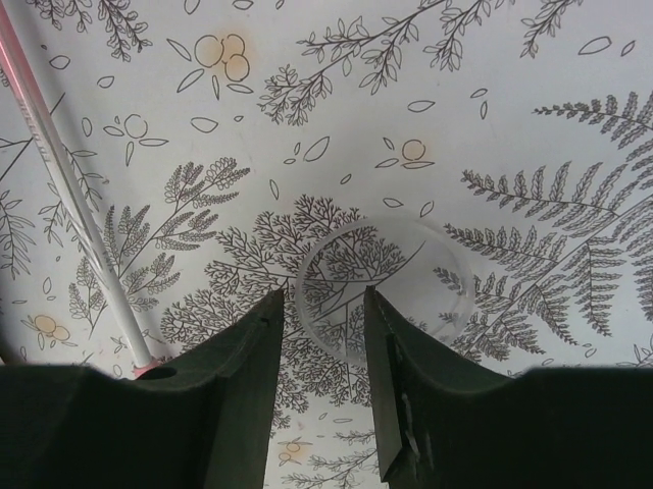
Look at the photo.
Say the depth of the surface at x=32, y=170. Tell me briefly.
Maybe 0.146 meters.
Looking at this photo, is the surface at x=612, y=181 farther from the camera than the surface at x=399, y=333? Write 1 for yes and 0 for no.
1
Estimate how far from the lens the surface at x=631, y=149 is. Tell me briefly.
Roughly 0.127 meters.
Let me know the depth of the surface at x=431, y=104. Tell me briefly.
The surface at x=431, y=104 sits about 0.126 meters away.
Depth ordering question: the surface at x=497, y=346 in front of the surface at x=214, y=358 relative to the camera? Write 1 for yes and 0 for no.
0
